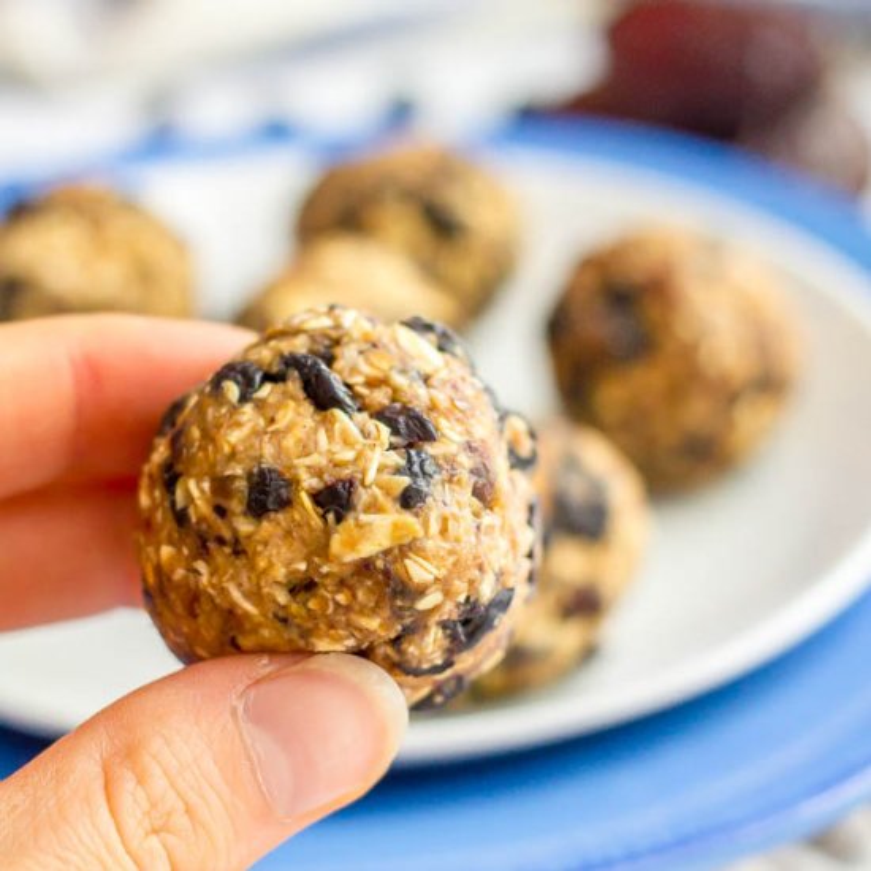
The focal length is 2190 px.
(1) Could you check which is nearer to the camera, the oat energy ball at pixel x=342, y=505 or the dried blueberry piece at pixel x=580, y=502?
Solution: oat energy ball
(2) From the camera, how far is the dark berry bits in ball at pixel x=320, y=384, in cm? Leave out the unit.
Solution: 20.1
(3) Depth-wise, the point at x=319, y=607 or the point at x=10, y=661: which comes first?
Solution: point at x=319, y=607
